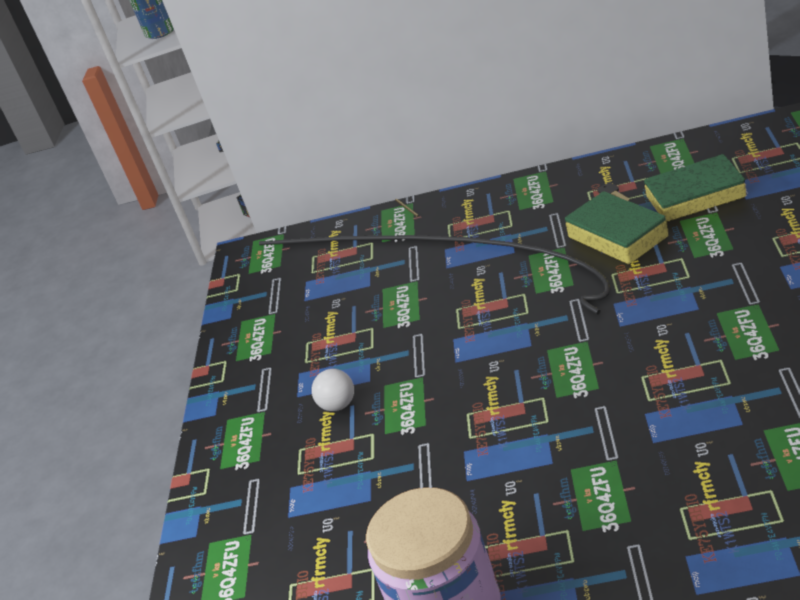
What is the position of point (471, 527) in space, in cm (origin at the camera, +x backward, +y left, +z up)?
(-88.9, -5.4, -17.3)

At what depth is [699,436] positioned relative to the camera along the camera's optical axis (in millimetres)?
1038

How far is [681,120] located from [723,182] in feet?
1.402

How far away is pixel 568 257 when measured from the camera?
4.239ft

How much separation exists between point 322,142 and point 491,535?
84.2 centimetres

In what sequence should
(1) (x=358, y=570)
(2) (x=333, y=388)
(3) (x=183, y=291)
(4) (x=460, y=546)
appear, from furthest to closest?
(3) (x=183, y=291) → (2) (x=333, y=388) → (1) (x=358, y=570) → (4) (x=460, y=546)

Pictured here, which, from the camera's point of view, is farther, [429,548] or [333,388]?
[333,388]

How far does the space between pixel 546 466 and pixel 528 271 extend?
30.3 centimetres

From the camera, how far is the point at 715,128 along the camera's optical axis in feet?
4.698

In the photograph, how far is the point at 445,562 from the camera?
86.6cm

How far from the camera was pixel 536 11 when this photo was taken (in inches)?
62.80

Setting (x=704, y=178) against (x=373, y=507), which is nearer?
(x=373, y=507)

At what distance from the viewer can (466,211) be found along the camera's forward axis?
1.431m

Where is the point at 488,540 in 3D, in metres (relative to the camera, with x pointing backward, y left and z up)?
(-1.007, -0.076, -0.207)

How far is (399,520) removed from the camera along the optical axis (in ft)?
2.964

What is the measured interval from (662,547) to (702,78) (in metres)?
0.901

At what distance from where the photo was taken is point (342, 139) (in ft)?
5.592
